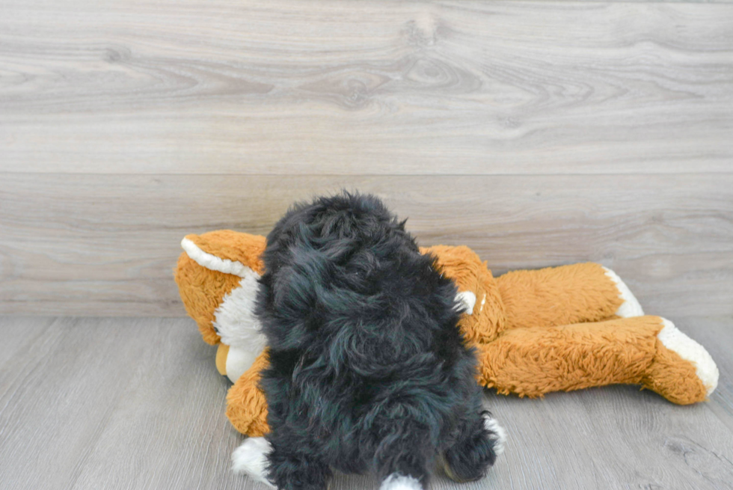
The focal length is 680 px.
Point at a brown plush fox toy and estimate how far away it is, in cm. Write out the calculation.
Location: (494, 323)
Edges: (183, 301), (707, 353)
Size in the image = sqrt((707 - 183)^2 + (353 - 301)^2) = 527 px
Actual size: about 53.0 cm
Distance = focal length * actual size / size in the image = 680 * 53.0 / 527 = 68.4 cm
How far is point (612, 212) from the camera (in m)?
0.799
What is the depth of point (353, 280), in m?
0.528
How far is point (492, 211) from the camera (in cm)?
79.2
